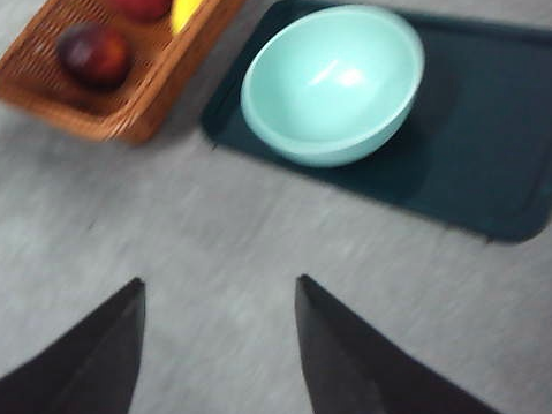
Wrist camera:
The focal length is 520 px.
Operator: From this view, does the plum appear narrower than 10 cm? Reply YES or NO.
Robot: YES
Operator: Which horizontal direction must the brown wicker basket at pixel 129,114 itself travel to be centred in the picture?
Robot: right
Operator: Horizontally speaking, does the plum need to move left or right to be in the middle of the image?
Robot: right
